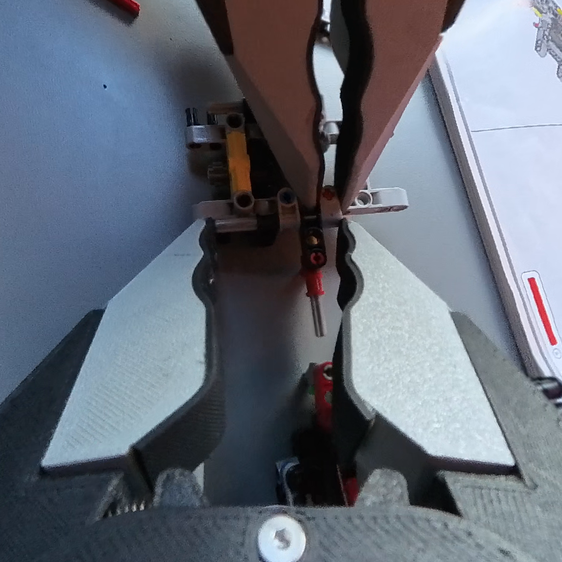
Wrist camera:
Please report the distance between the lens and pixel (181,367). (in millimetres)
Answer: 79 millimetres or so.
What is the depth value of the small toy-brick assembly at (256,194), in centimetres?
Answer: 16.0 centimetres or so.
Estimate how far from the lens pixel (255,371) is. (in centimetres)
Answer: Roughly 15.6 centimetres from the viewpoint.
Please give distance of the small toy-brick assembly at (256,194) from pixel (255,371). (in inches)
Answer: About 2.7 inches apart.
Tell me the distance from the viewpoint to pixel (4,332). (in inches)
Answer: 5.5 inches from the camera.
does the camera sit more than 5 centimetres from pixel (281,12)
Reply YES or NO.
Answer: YES
